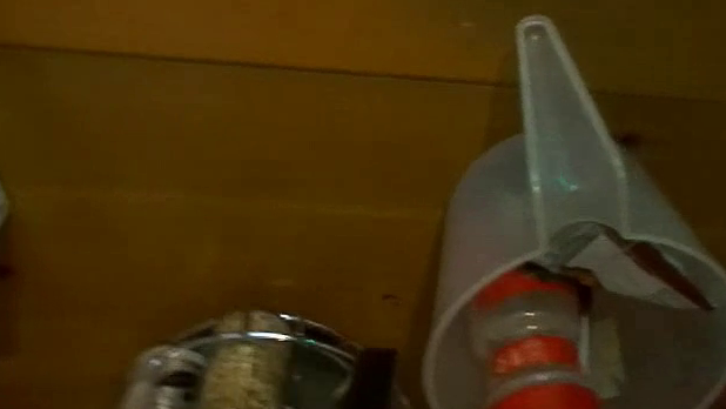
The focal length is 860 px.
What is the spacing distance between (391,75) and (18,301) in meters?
0.25

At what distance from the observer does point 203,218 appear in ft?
1.52

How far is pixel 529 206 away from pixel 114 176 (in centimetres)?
21.7

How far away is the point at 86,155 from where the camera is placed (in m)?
0.45

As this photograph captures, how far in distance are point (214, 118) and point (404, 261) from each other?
125mm

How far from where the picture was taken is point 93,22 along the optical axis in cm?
41.1

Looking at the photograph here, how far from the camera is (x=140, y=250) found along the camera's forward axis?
1.566ft

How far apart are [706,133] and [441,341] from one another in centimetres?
18.4

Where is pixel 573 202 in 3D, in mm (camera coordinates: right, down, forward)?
(80, -1, 322)

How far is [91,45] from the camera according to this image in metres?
0.42

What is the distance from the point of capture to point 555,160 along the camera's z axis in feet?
1.08

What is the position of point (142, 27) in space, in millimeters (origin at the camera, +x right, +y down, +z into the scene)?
(-97, -79, 412)

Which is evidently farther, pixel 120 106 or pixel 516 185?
pixel 120 106

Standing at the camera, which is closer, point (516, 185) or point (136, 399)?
point (516, 185)

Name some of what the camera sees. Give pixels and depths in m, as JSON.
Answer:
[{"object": "red container", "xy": [537, 369], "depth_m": 0.358}]

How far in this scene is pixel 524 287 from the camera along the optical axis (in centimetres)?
38.7

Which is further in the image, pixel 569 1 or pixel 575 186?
pixel 569 1

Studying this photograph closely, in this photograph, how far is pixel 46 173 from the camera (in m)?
0.46
